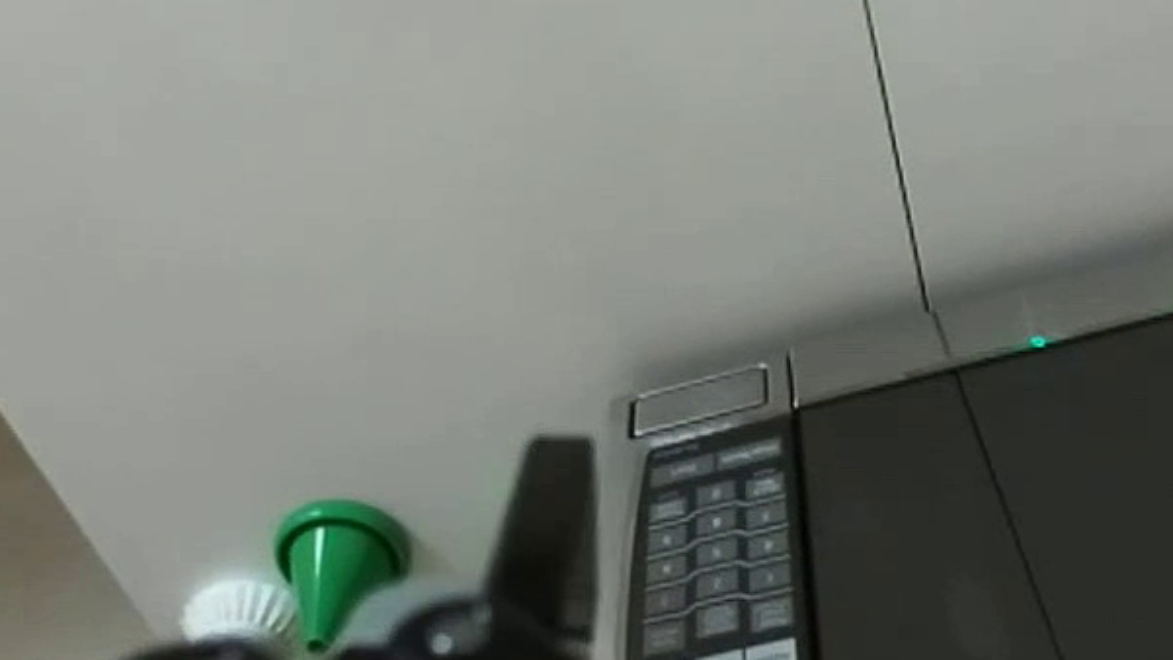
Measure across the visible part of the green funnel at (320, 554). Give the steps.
Physical span ≈ 5.7 cm
Edge pixels: (285, 518), (362, 596)
Span in the image = √((362 − 285)² + (596 − 518)²) = 110 px
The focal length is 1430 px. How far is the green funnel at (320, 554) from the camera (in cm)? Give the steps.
Depth = focal length × physical span ÷ span in the image = 1430 × 5.7 ÷ 110 = 74.1 cm
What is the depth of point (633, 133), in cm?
61.7
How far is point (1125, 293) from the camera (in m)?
0.60
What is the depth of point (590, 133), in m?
0.62
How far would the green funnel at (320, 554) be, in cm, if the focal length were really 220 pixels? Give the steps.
Depth = focal length × physical span ÷ span in the image = 220 × 5.7 ÷ 110 = 11.4 cm
